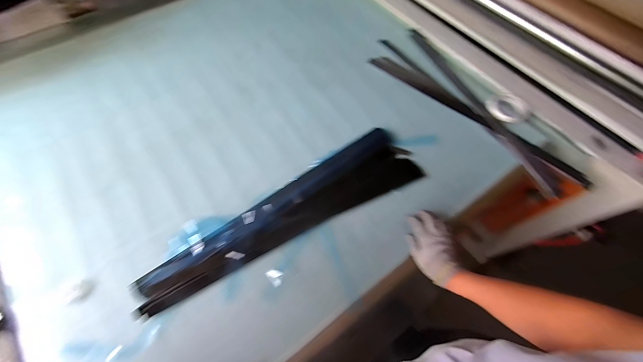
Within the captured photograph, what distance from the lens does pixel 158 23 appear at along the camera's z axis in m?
0.924

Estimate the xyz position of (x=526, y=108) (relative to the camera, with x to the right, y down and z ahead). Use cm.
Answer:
(58.6, -20.8, 78.6)

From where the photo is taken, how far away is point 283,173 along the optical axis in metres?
0.700

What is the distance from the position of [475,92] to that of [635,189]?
1.486 feet

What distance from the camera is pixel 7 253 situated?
0.579m

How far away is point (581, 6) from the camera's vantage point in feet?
2.237

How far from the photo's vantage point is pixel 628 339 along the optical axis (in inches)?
11.88

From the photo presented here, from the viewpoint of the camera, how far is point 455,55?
89.3cm

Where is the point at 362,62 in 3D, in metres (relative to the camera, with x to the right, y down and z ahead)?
(0.129, -0.374, 0.871)

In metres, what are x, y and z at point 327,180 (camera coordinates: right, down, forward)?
(0.014, -0.001, 0.656)

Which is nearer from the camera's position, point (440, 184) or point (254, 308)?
point (254, 308)

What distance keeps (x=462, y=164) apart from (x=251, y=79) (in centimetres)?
65.1

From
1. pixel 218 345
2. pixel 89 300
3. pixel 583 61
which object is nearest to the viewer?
pixel 218 345

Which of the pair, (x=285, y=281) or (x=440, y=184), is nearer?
(x=285, y=281)

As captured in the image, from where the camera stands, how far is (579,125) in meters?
0.766

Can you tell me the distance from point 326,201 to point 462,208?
330 mm

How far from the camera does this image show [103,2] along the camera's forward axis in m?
1.874

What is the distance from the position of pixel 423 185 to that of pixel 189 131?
2.080 ft

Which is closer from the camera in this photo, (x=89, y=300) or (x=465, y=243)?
(x=89, y=300)

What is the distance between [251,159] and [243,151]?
3.4 centimetres

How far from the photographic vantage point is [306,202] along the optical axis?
2.116 feet

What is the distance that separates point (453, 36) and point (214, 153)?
0.852m

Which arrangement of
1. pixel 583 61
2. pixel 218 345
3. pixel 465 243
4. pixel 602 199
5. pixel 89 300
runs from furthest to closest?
pixel 465 243 > pixel 602 199 > pixel 583 61 > pixel 89 300 > pixel 218 345
